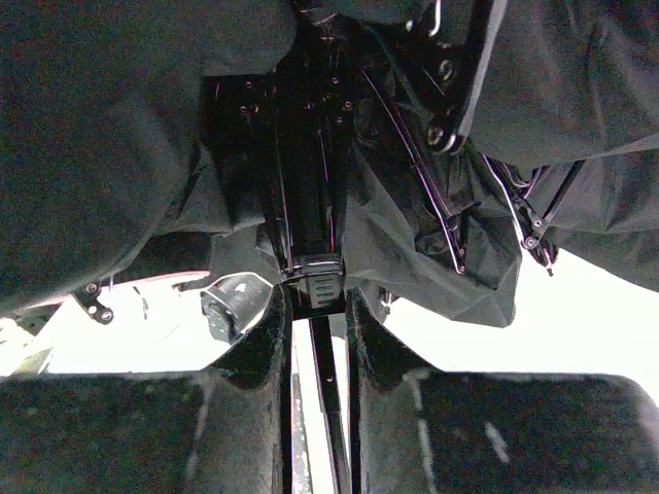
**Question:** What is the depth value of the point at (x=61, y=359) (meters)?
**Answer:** Maybe 0.763 m.

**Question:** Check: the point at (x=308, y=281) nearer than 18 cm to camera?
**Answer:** yes

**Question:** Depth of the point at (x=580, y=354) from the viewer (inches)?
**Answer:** Somewhere near 15.9 in.

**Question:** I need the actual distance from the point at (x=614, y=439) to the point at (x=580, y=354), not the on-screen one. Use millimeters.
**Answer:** Around 449 mm.

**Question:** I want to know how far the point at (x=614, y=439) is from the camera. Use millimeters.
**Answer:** Roughly 31 mm.

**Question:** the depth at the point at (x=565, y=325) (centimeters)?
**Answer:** It's about 43.9 cm away.

